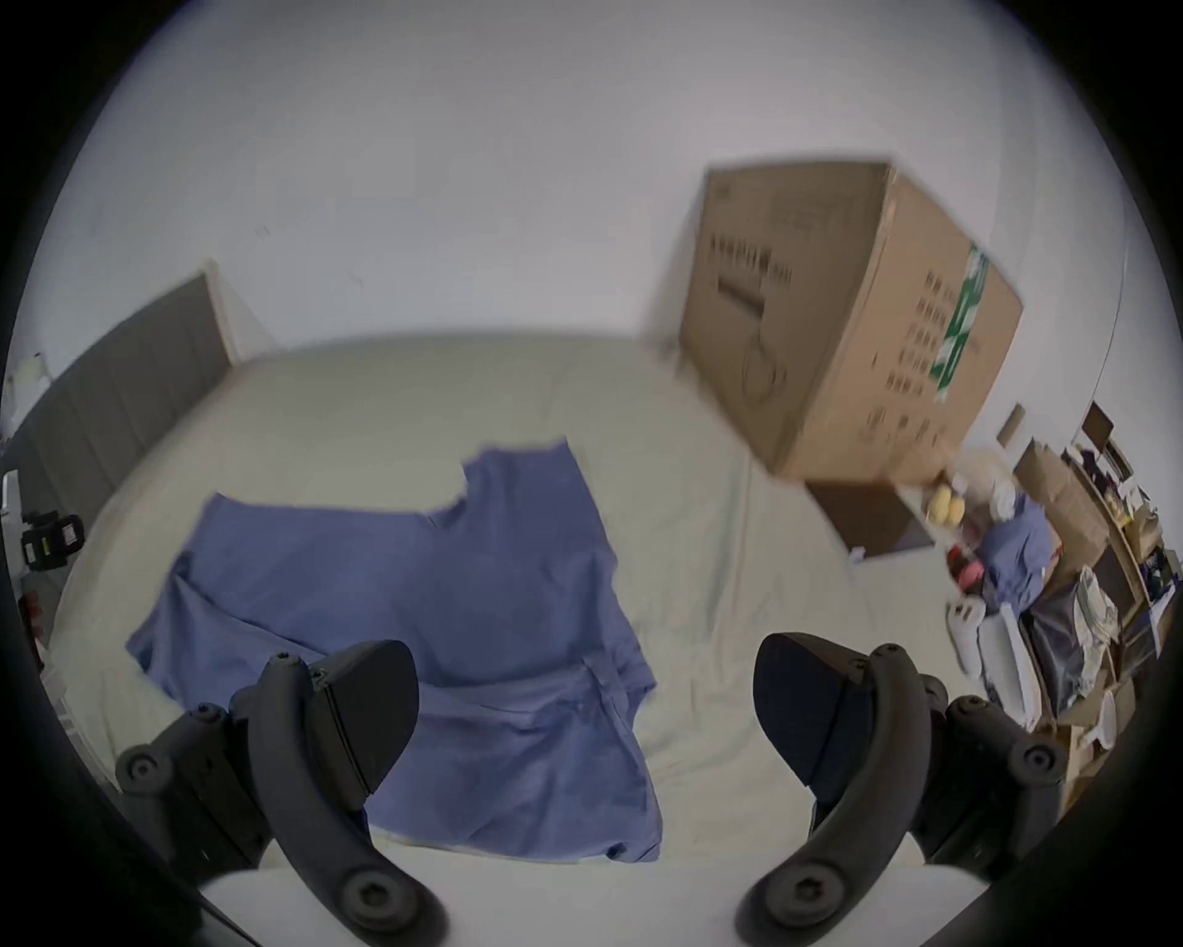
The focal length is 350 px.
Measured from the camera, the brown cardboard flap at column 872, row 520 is 46 cm away.
